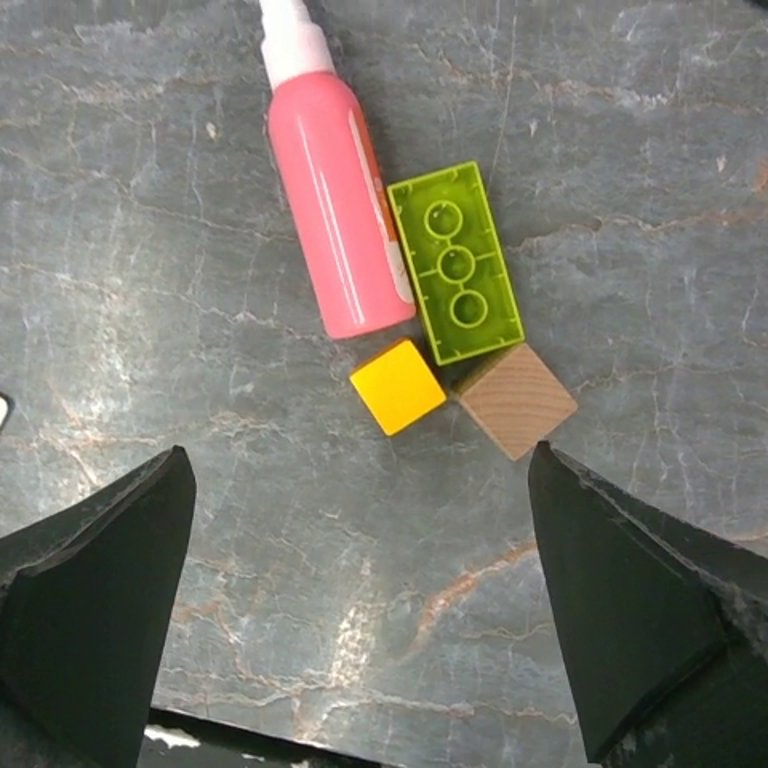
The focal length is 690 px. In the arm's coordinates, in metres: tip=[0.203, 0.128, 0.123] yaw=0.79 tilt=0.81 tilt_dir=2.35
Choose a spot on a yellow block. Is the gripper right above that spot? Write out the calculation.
Yellow block: pixel (397, 384)
Where the gripper would land: (360, 406)
Offset right in the image ≈ 0.012 m
Offset up in the image ≈ 0.011 m
Image right, in the arm's axes = (cos(yaw), sin(yaw)) = (cos(0.79), sin(0.79)) = (0.704, 0.710)
Image up, in the arm's axes = (-sin(yaw), cos(yaw)) = (-0.710, 0.704)
Move = offset right * image right + offset up * image up = 0.012 * (0.704, 0.710) + 0.011 * (-0.710, 0.704) = (0.001, 0.016) m
Target = tip + move = (0.203, 0.128) + (0.001, 0.016) = (0.204, 0.144) m
Distance to move = sqrt(0.001^2 + 0.016^2) = 0.016 m
Lined up (within 0.02 m)? 0.016 < 0.02, so yes
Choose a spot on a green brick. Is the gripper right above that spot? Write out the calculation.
Green brick: pixel (444, 220)
Where the gripper would land: (360, 406)
Offset right in the image ≈ 0.029 m
Offset up in the image ≈ 0.068 m
Image right, in the arm's axes = (cos(yaw), sin(yaw)) = (cos(0.79), sin(0.79)) = (0.704, 0.710)
Image up, in the arm's axes = (-sin(yaw), cos(yaw)) = (-0.710, 0.704)
Move = offset right * image right + offset up * image up = 0.029 * (0.704, 0.710) + 0.068 * (-0.710, 0.704) = (-0.028, 0.068) m
Target = tip + move = (0.203, 0.128) + (-0.028, 0.068) = (0.175, 0.196) m
Distance to move = sqrt((-0.028)^2 + 0.068^2) = 0.074 m
Lined up (within 0.02 m)? 0.074 >= 0.02, so no
